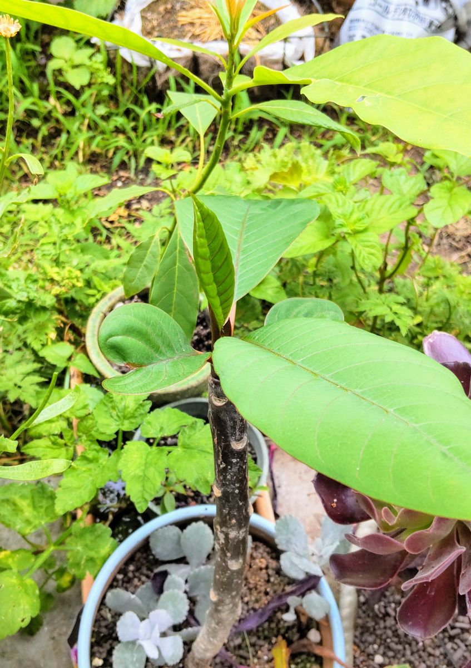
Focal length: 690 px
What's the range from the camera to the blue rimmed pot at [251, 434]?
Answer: Looks like 91.6cm.
